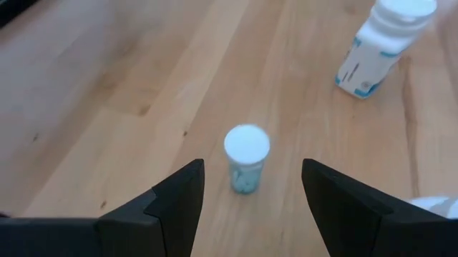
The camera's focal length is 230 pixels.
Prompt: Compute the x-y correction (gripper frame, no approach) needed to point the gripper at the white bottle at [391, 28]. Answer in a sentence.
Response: Move the gripper 4 inches right and 3 inches up.

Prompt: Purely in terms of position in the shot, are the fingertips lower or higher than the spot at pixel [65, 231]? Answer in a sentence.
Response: The fingertips are higher in the shot.

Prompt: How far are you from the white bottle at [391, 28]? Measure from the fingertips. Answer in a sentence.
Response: It measures 6 inches.

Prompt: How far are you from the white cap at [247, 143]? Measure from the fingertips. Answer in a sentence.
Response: It measures 1 inch.

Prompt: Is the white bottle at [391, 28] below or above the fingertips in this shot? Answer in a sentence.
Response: In the shot, the white bottle at [391, 28] is above the fingertips.

